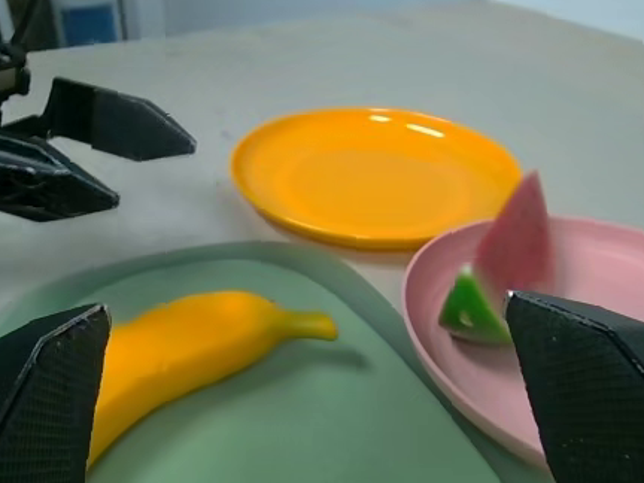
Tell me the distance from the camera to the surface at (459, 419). About 24.7 cm
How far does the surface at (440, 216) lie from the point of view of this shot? About 38.1 cm
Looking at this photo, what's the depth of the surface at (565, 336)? About 8.8 cm
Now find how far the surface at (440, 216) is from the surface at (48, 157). About 24.9 cm
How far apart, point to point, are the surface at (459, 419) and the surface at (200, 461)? About 10.7 cm
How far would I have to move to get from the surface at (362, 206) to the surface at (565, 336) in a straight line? About 30.6 cm
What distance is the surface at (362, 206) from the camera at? About 39.2 cm
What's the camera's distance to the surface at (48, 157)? About 19.8 cm
